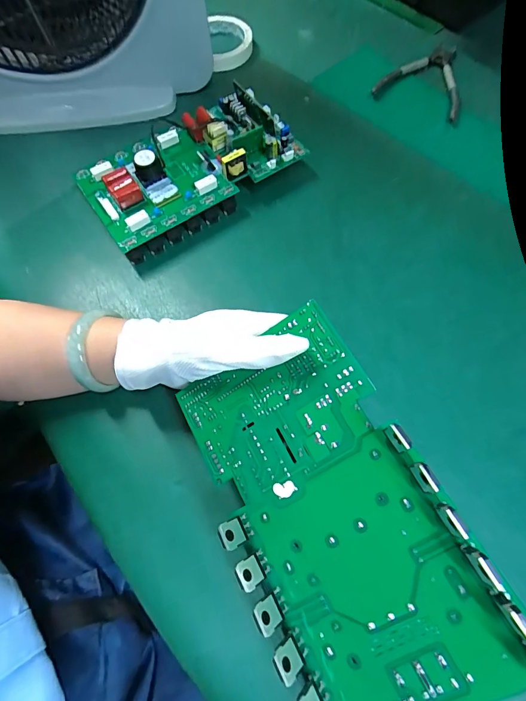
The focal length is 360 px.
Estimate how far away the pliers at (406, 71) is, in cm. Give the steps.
Edges: (370, 92), (459, 92)
Physical span across the view: about 12.0 cm
Apparent span = 459 - 370 = 89 px
Depth = focal length * physical span / apparent span = 360 * 12.0 / 89 = 48.5 cm
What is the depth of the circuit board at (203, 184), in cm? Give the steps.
Edges: (102, 224), (283, 120)
Physical span across the view: about 23.5 cm
Apparent span = sqrt((283 - 102)^2 + (224 - 120)^2) = 209 px
Depth = focal length * physical span / apparent span = 360 * 23.5 / 209 = 40.5 cm
